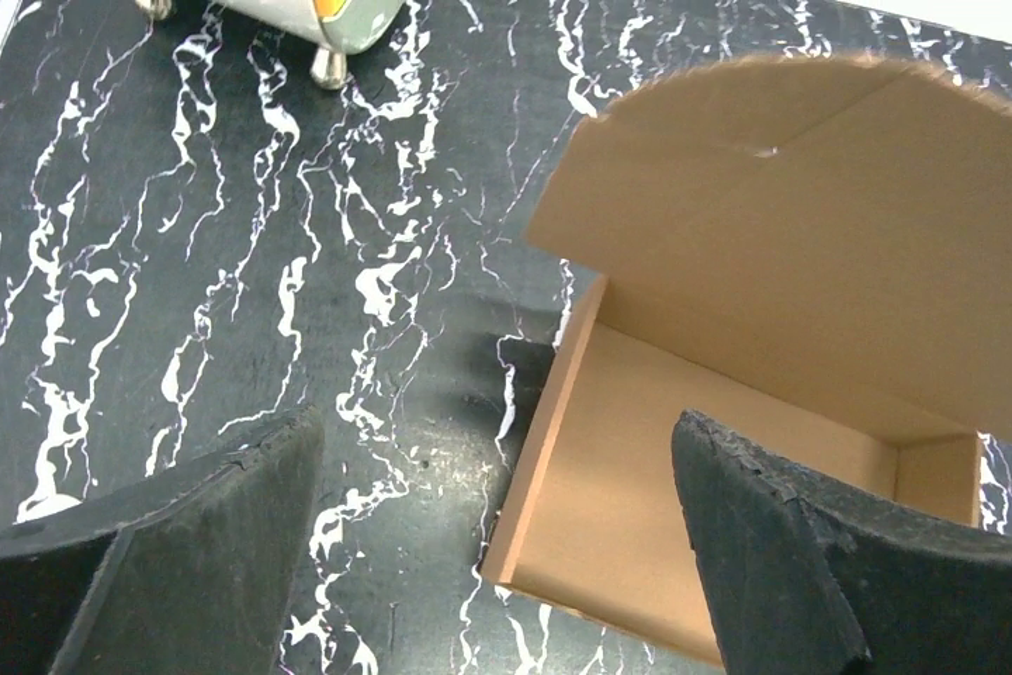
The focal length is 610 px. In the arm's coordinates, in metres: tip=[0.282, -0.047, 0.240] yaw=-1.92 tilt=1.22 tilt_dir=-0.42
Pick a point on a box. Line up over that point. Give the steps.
Box: at (834, 221)
Where the gripper would land: (424, 496)
Offset right in the picture ≈ 0.109 m
Offset up in the picture ≈ 0.068 m
Picture right, in the arm's axes = (cos(yaw), sin(yaw)) = (cos(-1.92), sin(-1.92)) = (-0.342, -0.940)
Picture up, in the arm's axes = (-sin(yaw), cos(yaw)) = (0.940, -0.342)
Move = offset right · picture right + offset up · picture up = 0.109 · (-0.342, -0.940) + 0.068 · (0.940, -0.342) = (0.027, -0.126) m
Goal = tip + move = (0.282, -0.047) + (0.027, -0.126) = (0.309, -0.173) m
Length of the move = √(0.027² + (-0.126)²) = 0.129 m
Lined up before moving (within 0.02 m)? 0.129 ≥ 0.02, so no
